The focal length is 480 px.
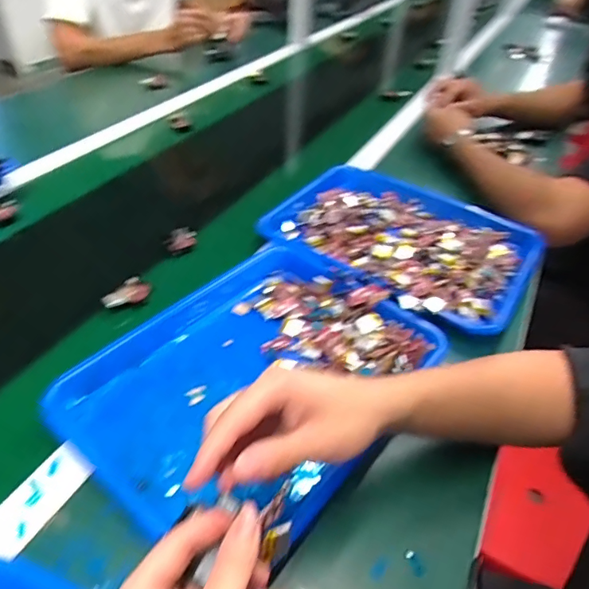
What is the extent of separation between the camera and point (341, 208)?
693mm

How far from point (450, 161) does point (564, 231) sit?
0.252 m

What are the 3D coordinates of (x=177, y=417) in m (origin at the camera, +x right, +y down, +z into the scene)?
(-0.106, 0.112, 0.436)

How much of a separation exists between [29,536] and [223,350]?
22.4 centimetres

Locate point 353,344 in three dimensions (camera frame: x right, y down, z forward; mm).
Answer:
(62, 52, 503)

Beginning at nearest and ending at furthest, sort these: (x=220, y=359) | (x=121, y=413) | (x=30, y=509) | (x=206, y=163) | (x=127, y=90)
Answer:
(x=30, y=509)
(x=121, y=413)
(x=220, y=359)
(x=127, y=90)
(x=206, y=163)

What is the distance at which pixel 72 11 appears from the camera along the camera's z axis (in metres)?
1.067

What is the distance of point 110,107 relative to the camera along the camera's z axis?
1082mm

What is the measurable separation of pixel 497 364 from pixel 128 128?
0.720 metres

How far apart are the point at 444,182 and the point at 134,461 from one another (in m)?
0.718

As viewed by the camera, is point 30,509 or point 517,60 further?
point 517,60

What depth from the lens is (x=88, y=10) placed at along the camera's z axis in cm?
108.4

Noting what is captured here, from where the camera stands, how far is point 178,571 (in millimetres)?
253

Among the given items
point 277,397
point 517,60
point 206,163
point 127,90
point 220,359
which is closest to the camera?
point 277,397

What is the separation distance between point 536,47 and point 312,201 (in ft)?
4.513

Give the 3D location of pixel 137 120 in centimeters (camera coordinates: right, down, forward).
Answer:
(-28.2, -31.2, 85.7)

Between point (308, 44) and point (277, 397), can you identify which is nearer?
point (277, 397)

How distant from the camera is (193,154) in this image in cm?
116.5

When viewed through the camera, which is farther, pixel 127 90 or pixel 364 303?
pixel 127 90

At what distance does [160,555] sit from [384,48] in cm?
193.1

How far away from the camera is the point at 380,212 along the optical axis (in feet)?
2.294

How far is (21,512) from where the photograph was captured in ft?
1.209

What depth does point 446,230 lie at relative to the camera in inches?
25.68
